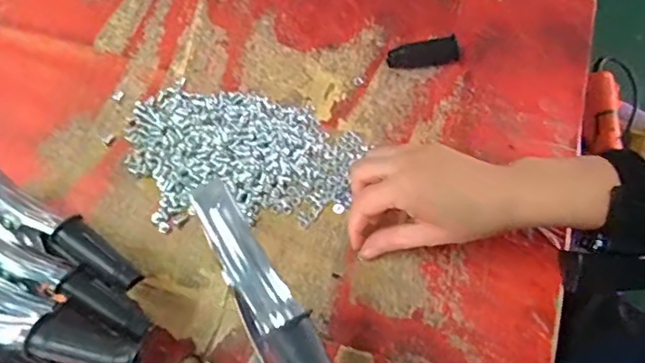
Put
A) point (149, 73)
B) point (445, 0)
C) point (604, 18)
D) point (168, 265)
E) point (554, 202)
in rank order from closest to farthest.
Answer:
point (554, 202) → point (168, 265) → point (149, 73) → point (445, 0) → point (604, 18)

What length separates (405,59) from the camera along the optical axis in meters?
0.49

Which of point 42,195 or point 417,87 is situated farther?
point 417,87

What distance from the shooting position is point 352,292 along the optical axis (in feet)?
1.39

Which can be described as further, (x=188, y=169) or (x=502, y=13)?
(x=502, y=13)

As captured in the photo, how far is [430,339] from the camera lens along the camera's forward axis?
41.4 cm

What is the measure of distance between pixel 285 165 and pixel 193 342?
15.2 centimetres

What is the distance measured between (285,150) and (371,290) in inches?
5.17

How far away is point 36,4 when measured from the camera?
497 mm

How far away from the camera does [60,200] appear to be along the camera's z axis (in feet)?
1.43

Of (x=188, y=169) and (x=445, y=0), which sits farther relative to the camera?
(x=445, y=0)

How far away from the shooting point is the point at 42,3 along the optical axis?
0.50m

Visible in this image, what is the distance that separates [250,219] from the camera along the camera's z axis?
43.4 cm

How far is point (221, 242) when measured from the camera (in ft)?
0.86

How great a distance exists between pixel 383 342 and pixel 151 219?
204 mm

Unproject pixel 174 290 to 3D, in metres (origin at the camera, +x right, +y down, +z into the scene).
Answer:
(-0.113, 0.083, 0.416)

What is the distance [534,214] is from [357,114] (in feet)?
0.57

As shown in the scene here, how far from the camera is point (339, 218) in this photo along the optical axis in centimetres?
44.1

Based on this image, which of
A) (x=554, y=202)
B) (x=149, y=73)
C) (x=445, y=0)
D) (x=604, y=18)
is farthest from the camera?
(x=604, y=18)

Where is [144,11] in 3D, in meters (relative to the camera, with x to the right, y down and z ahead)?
(-0.171, -0.163, 0.502)

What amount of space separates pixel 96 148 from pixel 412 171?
26.3cm

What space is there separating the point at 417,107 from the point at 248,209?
17.6cm

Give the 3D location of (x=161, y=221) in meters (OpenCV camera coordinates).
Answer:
(-0.129, 0.032, 0.429)
